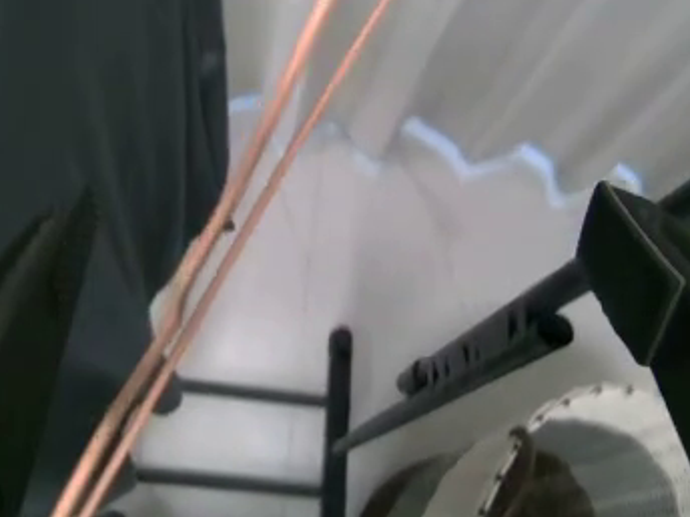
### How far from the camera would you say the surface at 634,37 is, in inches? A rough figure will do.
In this image, the depth of the surface at 634,37 is roughly 40 inches.

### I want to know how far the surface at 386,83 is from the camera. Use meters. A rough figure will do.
The surface at 386,83 appears at a camera distance of 1.10 meters.

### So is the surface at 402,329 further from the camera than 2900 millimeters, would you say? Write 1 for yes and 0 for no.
0

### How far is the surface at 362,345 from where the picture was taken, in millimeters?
Along the camera's viewing axis, the surface at 362,345 is 1174 millimeters out.

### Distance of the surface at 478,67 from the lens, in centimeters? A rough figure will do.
From the lens, the surface at 478,67 is about 112 centimeters away.

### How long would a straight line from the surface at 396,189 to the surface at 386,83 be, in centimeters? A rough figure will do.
The real-world distance between the surface at 396,189 and the surface at 386,83 is approximately 25 centimeters.

